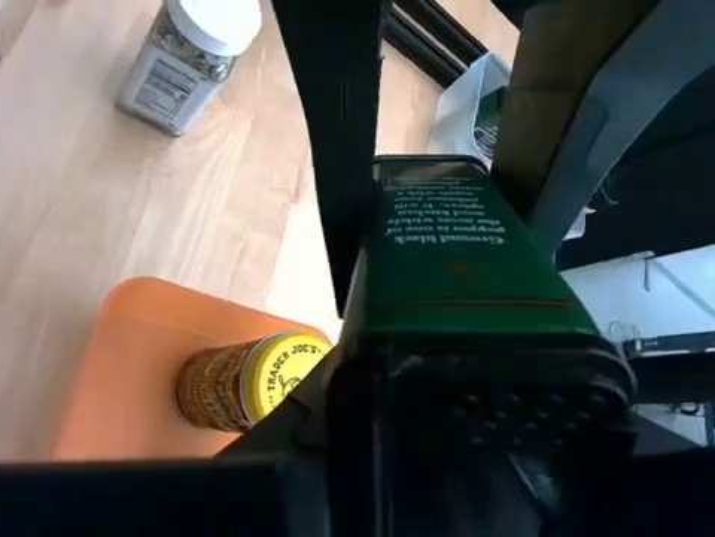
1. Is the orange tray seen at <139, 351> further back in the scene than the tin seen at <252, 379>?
yes
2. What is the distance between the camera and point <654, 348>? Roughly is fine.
It's 257cm away.
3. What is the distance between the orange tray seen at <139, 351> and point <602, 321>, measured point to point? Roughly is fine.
Roughly 255cm.
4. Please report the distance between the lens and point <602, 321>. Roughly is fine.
Around 242cm.
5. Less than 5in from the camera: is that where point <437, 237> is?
yes
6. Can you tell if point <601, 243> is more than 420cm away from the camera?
no
